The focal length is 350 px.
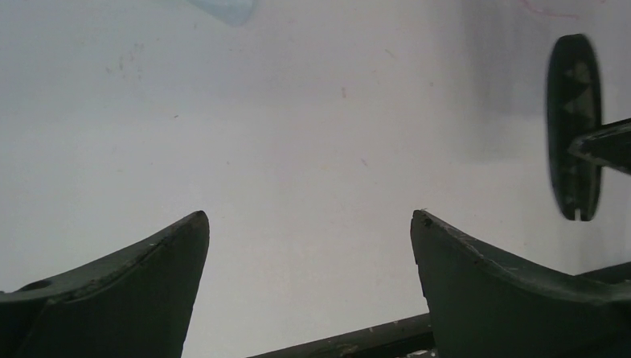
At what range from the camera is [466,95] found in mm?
384

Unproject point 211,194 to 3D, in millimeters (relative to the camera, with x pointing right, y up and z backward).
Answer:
(-89, -13, -292)

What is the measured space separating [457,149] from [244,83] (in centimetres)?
24.1

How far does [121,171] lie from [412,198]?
27.4cm

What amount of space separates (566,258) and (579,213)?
0.639ft

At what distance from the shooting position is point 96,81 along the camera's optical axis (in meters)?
0.257

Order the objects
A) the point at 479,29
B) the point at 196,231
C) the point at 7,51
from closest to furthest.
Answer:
the point at 196,231, the point at 7,51, the point at 479,29

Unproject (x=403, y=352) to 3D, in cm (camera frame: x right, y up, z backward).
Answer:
(9.4, -18.8, -37.3)

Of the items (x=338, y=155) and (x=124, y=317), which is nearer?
(x=124, y=317)

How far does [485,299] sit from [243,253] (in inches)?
9.70

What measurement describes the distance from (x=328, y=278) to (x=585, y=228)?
0.380 metres

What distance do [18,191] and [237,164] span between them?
158 millimetres

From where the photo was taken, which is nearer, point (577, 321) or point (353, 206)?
point (577, 321)

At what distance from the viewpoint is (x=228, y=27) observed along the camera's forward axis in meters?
0.290

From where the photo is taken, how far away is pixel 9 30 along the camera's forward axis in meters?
0.237

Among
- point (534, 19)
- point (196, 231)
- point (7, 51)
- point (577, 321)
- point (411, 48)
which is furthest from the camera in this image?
point (534, 19)

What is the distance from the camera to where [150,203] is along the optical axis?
27.6 cm

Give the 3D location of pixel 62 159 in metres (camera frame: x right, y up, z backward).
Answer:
(-0.188, 0.014, -0.252)

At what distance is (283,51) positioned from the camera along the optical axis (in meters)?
0.308

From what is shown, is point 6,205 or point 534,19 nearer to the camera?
point 6,205

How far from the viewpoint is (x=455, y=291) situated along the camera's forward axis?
104 millimetres

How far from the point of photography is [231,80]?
0.293 metres

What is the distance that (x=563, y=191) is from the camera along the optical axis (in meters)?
0.295
